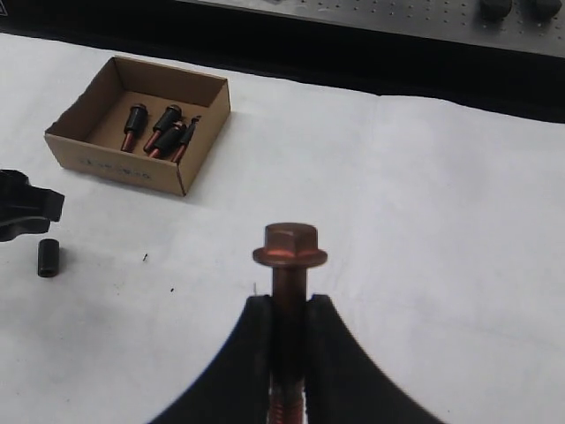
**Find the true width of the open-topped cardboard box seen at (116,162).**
Looks like 16.5 centimeters.

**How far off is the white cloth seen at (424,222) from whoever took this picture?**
About 46.1 centimeters from the camera.

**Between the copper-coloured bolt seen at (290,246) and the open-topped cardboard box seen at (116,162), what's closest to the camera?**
The nearer one is the copper-coloured bolt.

